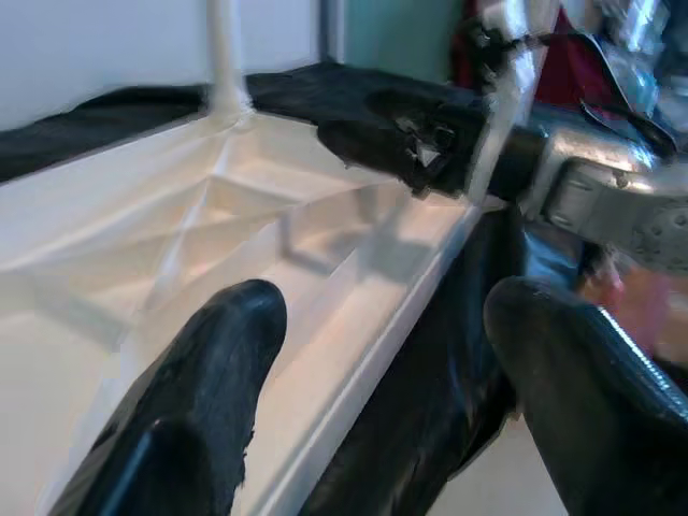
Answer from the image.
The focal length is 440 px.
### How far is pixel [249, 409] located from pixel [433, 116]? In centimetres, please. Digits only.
24.1

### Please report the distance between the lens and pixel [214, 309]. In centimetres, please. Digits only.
7.8

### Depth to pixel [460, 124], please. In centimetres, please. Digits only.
26.8

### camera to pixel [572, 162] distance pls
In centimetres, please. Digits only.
24.5

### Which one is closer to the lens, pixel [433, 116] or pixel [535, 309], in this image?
pixel [535, 309]

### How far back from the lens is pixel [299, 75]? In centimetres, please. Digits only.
86.3

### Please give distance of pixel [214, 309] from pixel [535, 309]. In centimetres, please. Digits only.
6.1

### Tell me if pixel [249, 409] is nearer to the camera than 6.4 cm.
Nope.

